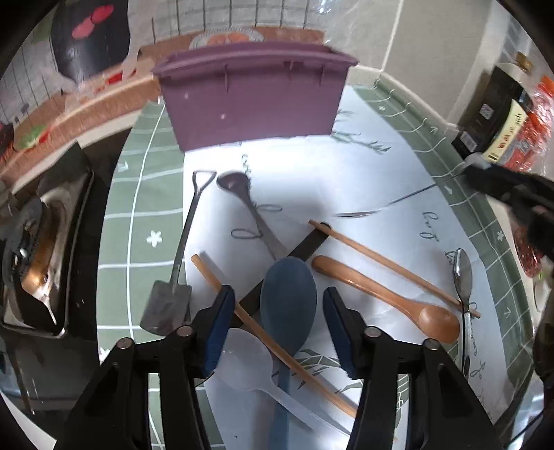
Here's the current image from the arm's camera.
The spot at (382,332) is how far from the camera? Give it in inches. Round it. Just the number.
3
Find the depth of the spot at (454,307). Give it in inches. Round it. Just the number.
6
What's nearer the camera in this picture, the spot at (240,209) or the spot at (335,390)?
spot at (335,390)
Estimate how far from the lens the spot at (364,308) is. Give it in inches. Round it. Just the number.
6
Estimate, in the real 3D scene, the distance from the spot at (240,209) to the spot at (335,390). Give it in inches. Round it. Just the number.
6
